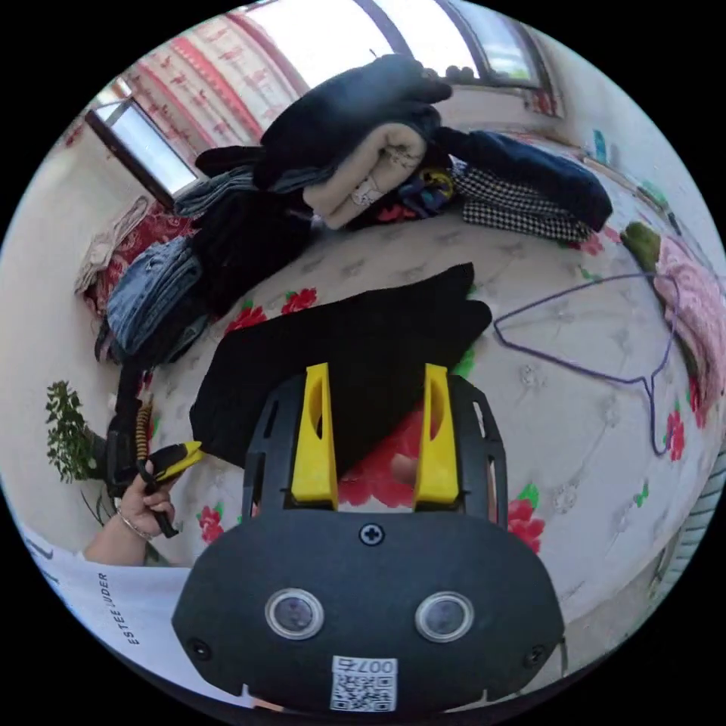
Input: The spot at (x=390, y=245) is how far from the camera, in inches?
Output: ~16 inches
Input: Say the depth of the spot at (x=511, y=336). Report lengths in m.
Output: ~0.23 metres
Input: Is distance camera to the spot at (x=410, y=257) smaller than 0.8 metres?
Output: Yes
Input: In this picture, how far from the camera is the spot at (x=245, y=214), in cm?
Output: ~36 centimetres
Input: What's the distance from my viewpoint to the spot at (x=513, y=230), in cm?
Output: ~30 centimetres
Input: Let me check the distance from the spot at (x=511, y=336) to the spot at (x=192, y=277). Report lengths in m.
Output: ~0.68 metres
